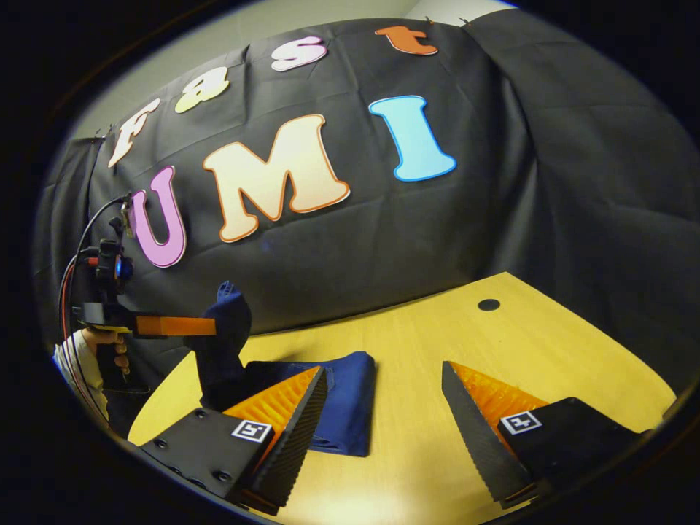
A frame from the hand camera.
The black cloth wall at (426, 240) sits 0.594m from the camera.
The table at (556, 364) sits 0.226m from the camera.
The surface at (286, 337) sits 0.673m from the camera.
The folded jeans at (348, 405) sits 0.304m from the camera.
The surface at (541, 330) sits 0.318m from the camera.
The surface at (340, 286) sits 0.646m from the camera.
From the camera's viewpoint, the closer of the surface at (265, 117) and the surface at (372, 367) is the surface at (372, 367).
